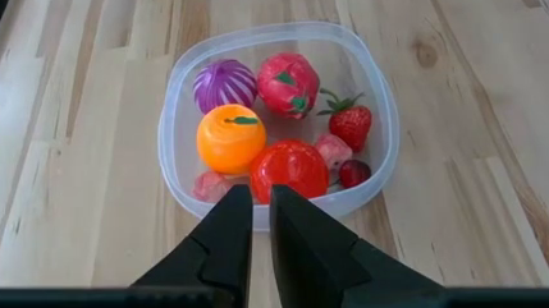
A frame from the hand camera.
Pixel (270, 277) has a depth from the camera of 29.5cm.
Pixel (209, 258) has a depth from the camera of 6.7cm.
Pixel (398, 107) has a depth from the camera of 35.6cm.
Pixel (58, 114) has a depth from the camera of 39.2cm.
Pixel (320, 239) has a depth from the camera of 7.7cm.
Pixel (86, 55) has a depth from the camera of 43.2cm.
